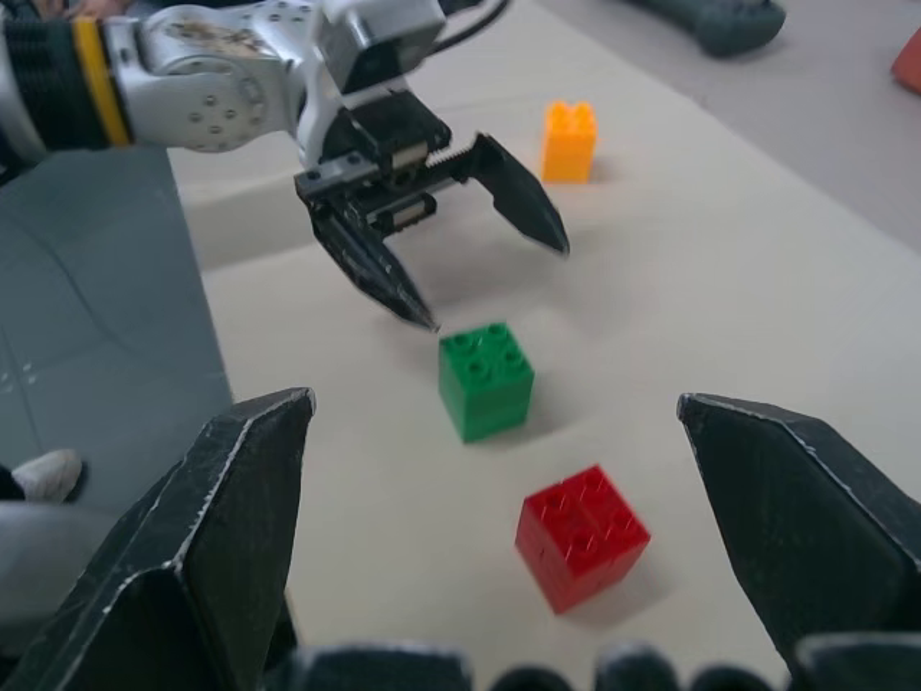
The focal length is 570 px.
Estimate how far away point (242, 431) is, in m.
0.075
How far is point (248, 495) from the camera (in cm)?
7.1
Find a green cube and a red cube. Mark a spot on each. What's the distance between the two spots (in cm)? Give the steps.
Green cube: pixel (484, 370), depth ≈ 22.5 cm
Red cube: pixel (580, 540), depth ≈ 18.5 cm
Gap in the image plane ≈ 6.1 cm
Depth gap = 22.5 - 18.5 = 4.0 cm
Distance = √(gap in the image plane² + depth gap²) = √(6.1² + 4.0²) = 7.3 cm
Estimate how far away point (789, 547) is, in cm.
7.3
